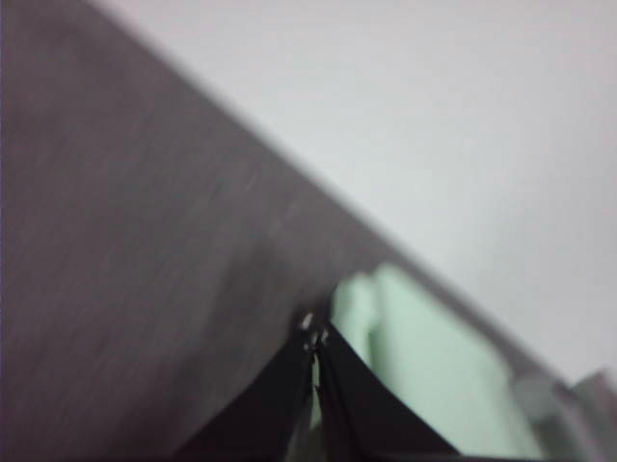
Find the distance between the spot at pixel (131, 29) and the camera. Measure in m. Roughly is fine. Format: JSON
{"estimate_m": 0.62}
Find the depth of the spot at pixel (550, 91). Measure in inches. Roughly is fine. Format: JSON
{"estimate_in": 26}
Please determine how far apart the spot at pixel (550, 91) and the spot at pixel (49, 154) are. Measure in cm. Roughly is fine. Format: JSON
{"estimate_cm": 67}
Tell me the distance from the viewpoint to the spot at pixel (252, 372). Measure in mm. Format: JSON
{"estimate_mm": 307}
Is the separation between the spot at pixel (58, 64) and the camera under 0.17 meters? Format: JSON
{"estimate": false}
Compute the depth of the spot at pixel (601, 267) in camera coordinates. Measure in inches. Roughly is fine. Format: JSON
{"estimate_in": 32}
